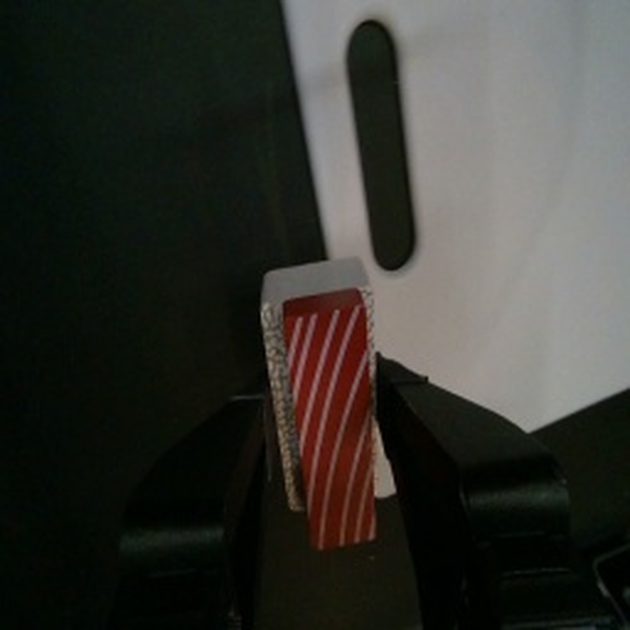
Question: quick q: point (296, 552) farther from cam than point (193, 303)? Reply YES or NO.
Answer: YES

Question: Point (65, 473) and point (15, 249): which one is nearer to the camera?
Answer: point (15, 249)

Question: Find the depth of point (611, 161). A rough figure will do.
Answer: 175 mm

